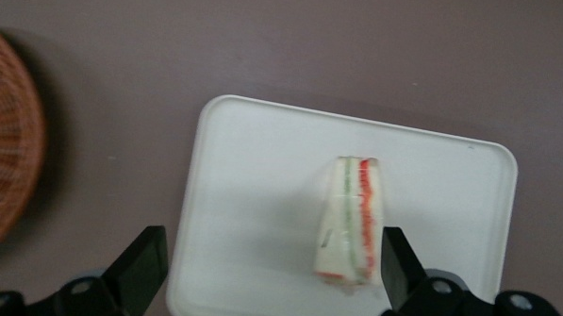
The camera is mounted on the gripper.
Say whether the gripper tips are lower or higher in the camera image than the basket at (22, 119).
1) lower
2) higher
1
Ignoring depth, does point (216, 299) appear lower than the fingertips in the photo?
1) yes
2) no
1
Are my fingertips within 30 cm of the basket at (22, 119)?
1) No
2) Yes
1
